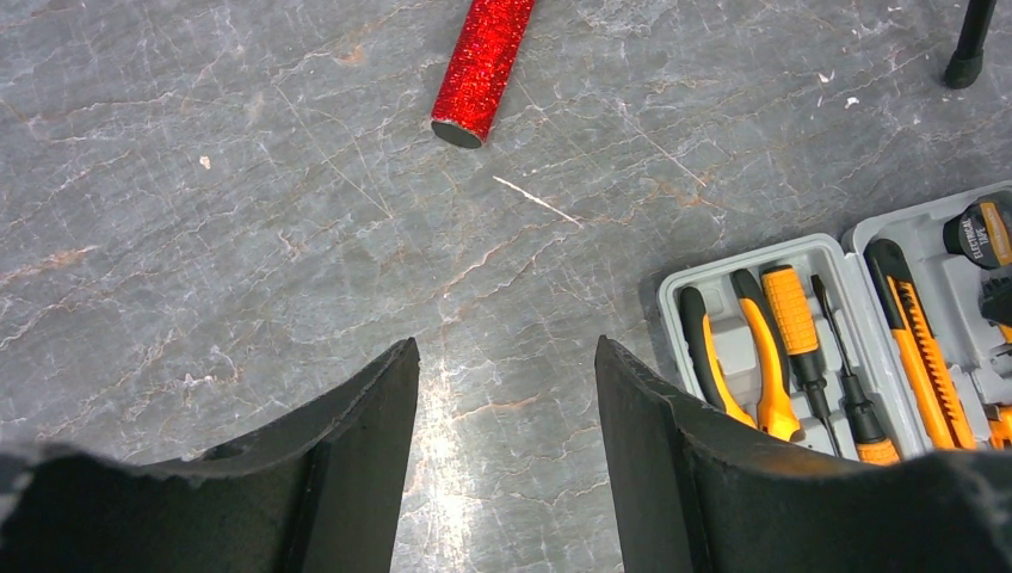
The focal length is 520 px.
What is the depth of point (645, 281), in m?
0.344
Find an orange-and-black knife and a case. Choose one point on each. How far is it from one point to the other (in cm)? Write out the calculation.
Orange-and-black knife: pixel (939, 406), depth ~ 31.4 cm
Case: pixel (950, 277), depth ~ 32.6 cm
Offset across the image ~ 8.1 cm
Depth offset = 32.6 - 31.4 = 1.2 cm
Distance = sqrt(offset across the image**2 + depth offset**2) = sqrt(8.1**2 + 1.2**2) = 8.2 cm
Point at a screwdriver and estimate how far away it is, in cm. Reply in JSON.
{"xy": [876, 450], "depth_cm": 31.0}
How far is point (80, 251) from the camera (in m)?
0.348
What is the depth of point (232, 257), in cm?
34.7
